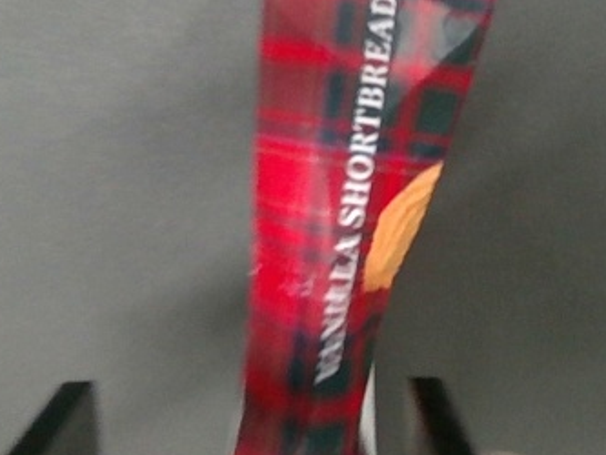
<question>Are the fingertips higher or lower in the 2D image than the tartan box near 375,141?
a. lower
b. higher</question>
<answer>a. lower</answer>
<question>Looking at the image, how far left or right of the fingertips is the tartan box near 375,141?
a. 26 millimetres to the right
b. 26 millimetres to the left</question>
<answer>a. 26 millimetres to the right</answer>
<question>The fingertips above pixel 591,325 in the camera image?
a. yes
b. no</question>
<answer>b. no</answer>
